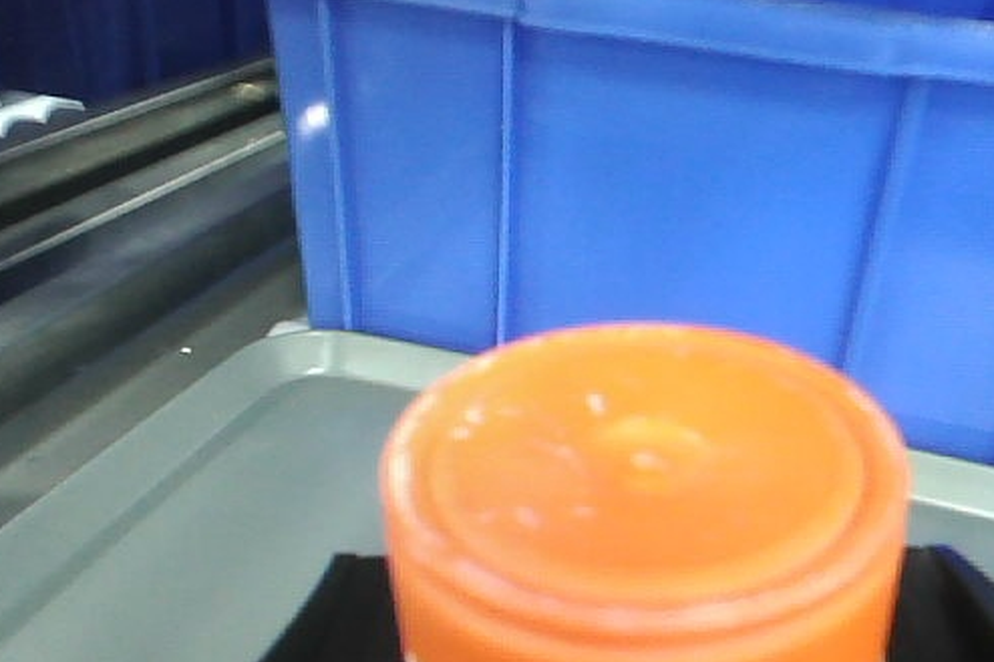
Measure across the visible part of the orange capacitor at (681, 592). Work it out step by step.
Actual span ~ 4.1 cm
Edges: (393, 592), (898, 592)
Span in pixels = 898 - 393 = 505 px
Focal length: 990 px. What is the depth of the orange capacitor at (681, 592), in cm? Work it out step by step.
Depth = focal length * actual span / span in pixels = 990 * 4.1 / 505 = 8.0 cm
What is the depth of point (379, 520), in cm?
33.9
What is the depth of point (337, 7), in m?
0.35
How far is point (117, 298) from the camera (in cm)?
44.0
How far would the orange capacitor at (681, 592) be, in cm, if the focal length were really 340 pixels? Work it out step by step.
Depth = focal length * actual span / span in pixels = 340 * 4.1 / 505 = 2.8 cm
